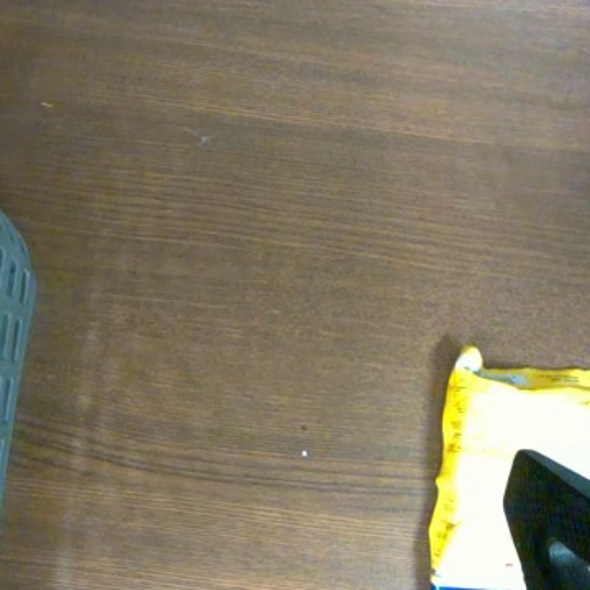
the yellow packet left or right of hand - right
